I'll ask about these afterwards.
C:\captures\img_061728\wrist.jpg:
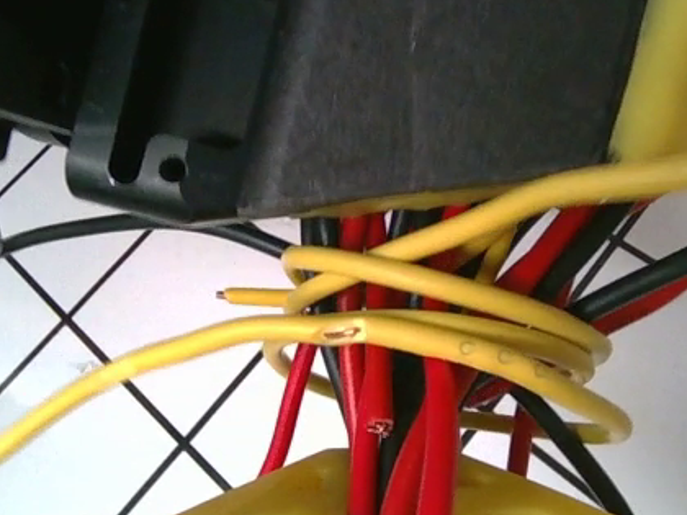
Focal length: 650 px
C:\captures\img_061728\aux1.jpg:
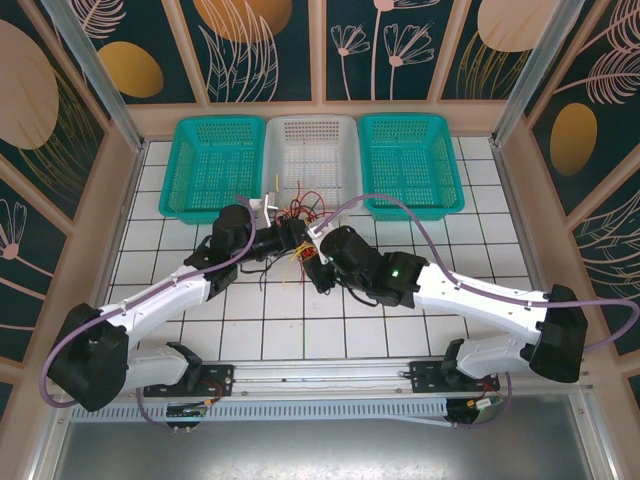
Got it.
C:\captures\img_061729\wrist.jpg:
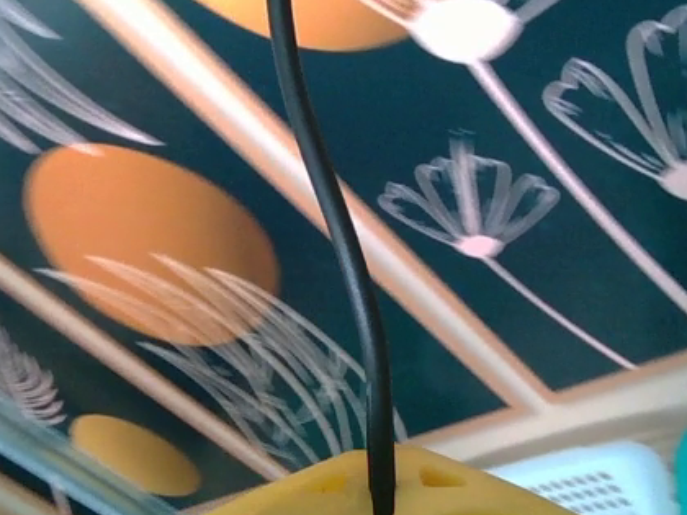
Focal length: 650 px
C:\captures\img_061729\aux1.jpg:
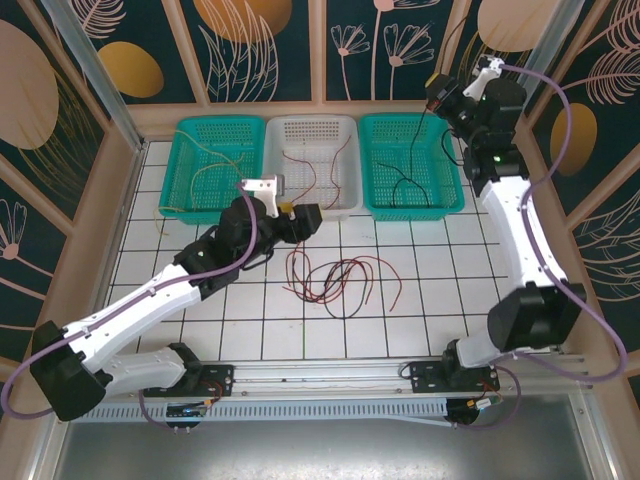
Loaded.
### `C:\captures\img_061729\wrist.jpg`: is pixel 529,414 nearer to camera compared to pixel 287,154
no

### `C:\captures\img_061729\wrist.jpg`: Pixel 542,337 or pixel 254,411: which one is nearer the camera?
pixel 542,337

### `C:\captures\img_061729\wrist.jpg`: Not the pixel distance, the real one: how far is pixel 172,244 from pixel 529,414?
about 0.344 meters

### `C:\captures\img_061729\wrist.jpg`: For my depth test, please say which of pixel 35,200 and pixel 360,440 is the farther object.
pixel 360,440

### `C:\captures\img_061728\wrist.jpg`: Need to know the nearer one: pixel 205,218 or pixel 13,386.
pixel 205,218

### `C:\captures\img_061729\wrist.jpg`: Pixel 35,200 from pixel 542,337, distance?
about 0.437 meters

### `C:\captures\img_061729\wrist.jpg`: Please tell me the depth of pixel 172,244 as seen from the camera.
about 0.548 meters

